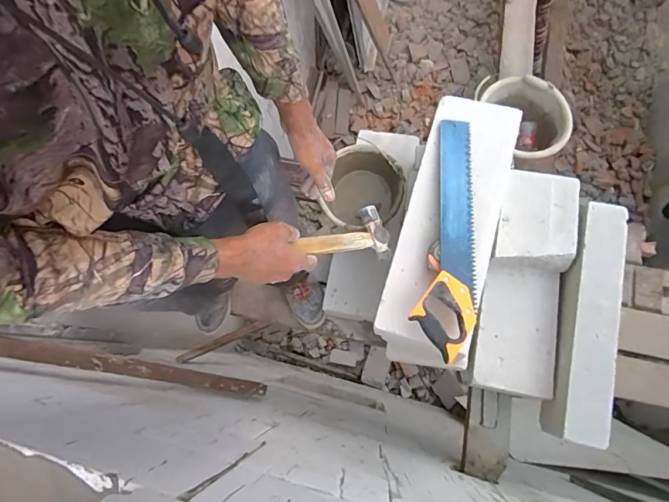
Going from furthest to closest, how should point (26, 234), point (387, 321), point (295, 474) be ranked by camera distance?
point (387, 321) > point (295, 474) > point (26, 234)

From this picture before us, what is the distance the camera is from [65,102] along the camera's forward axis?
26.0 centimetres

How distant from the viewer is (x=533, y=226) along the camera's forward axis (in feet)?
3.73

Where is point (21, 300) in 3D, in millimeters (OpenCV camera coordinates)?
(-248, 39, 351)

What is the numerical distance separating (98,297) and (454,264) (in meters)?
0.65

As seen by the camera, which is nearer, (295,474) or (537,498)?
(295,474)

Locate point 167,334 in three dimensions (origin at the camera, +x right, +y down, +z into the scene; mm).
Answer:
(-799, 402, 2089)

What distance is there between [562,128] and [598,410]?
0.87 m

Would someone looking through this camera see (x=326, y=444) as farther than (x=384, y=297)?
Yes

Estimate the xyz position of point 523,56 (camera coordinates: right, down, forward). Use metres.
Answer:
(0.717, -0.738, 1.574)

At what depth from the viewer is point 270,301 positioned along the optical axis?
1416 mm

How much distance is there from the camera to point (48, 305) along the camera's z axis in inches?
14.59

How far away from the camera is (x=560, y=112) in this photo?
134.1cm

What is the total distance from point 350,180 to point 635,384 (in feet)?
3.68

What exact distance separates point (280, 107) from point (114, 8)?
381 mm

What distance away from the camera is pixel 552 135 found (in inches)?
53.82

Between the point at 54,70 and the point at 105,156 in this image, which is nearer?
the point at 54,70

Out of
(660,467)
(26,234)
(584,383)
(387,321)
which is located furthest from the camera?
(660,467)

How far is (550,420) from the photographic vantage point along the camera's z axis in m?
1.06

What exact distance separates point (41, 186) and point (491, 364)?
1083mm

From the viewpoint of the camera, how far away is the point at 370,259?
1290 mm

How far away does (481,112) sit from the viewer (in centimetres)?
101.7

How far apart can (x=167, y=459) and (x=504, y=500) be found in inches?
30.79
